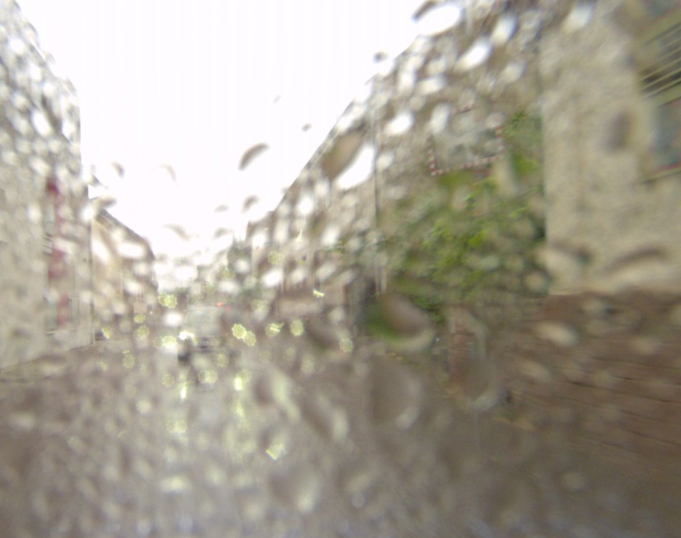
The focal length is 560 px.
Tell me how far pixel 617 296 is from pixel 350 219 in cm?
1455

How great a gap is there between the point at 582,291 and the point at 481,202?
6.36ft

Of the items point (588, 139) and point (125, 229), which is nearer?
point (588, 139)

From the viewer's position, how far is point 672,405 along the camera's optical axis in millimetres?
4839

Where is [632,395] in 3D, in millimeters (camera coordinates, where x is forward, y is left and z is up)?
(5176, -2152, -1018)

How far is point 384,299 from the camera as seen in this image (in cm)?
1636

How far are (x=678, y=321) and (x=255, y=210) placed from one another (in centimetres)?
4794

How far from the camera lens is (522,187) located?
6696 millimetres

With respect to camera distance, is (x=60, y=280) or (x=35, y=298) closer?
(x=35, y=298)

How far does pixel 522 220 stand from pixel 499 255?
0.44 meters

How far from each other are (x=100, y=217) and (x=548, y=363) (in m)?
26.9

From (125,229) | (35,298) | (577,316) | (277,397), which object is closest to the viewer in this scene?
(577,316)

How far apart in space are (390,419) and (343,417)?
0.65m

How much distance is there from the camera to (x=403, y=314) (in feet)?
44.0

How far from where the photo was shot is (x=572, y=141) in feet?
19.2

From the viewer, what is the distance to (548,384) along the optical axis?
20.2 ft

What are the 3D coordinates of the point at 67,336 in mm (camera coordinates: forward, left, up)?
(16540, 8891, -2179)

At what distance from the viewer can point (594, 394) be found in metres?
5.61

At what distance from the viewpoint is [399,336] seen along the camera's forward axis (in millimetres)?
13978

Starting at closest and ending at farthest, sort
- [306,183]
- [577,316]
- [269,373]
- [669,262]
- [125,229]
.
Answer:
[669,262]
[577,316]
[269,373]
[306,183]
[125,229]

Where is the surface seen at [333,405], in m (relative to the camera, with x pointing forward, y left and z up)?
(8.69, 0.21, -2.08)

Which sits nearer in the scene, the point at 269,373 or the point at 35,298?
the point at 269,373

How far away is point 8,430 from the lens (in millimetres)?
6420
